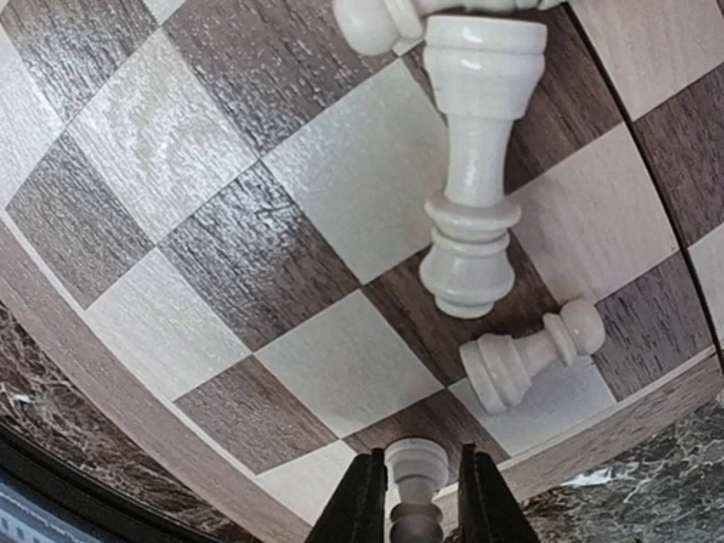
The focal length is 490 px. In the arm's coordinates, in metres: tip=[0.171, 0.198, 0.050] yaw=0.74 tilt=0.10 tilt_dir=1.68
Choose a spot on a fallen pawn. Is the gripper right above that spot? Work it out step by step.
Fallen pawn: at (527, 366)
Where the gripper would land: (418, 426)
Gap right in the picture ≈ 0.022 m
Gap up in the picture ≈ 0.024 m
Picture right, in the arm's axes = (cos(yaw), sin(yaw)) = (cos(0.74), sin(0.74)) = (0.738, 0.674)
Picture up, in the arm's axes = (-sin(yaw), cos(yaw)) = (-0.674, 0.738)
Move = gap right × picture right + gap up × picture up = 0.022 × (0.738, 0.674) + 0.024 × (-0.674, 0.738) = (0.000, 0.033) m
Goal = tip + move = (0.171, 0.198) + (0.000, 0.033) = (0.171, 0.231) m
Distance to move = √(0.000² + 0.033²) = 0.033 m
Lined up (within 0.02 m)? 0.033 ≥ 0.02, so no
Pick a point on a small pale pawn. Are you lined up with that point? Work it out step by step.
Small pale pawn: at (415, 489)
Where the gripper would land: (418, 426)
Gap right in the picture ≈ -0.002 m
Gap up in the picture ≈ -0.008 m
Picture right, in the arm's axes = (cos(yaw), sin(yaw)) = (cos(0.74), sin(0.74)) = (0.738, 0.674)
Picture up, in the arm's axes = (-sin(yaw), cos(yaw)) = (-0.674, 0.738)
Move = gap right × picture right + gap up × picture up = -0.002 × (0.738, 0.674) + (-0.008) × (-0.674, 0.738) = (0.004, -0.007) m
Goal = tip + move = (0.171, 0.198) + (0.004, -0.007) = (0.175, 0.191) m
Distance to move = √(0.004² + (-0.007)²) = 0.008 m
Lined up (within 0.02 m)? 0.008 < 0.02, so yes
